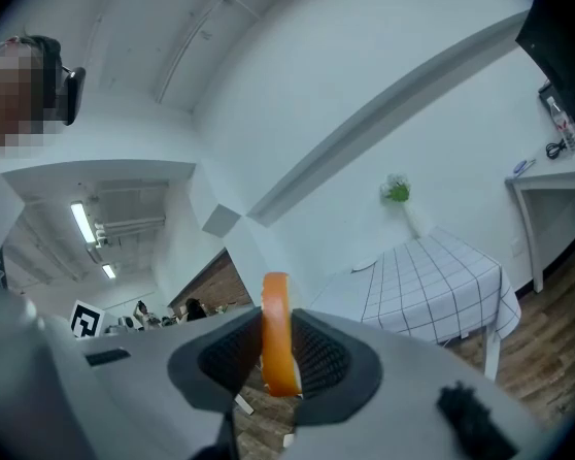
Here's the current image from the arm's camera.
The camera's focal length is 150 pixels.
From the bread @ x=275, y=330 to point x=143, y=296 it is 6.29 m.
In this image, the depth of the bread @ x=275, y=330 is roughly 0.10 m.
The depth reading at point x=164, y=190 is 2.38 m.
